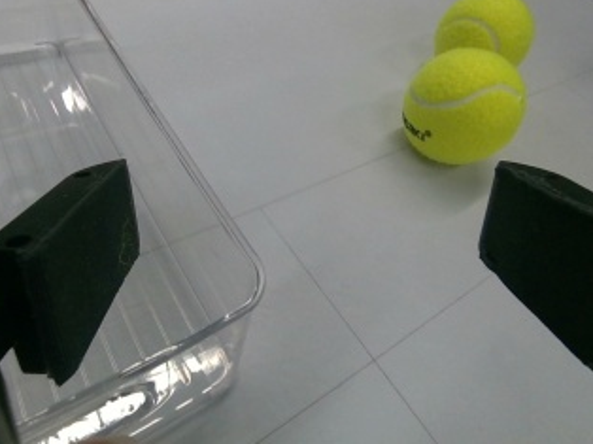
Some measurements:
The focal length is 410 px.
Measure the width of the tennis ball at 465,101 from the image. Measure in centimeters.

Roughly 6.2 cm

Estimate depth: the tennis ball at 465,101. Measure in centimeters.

Roughly 21.2 cm

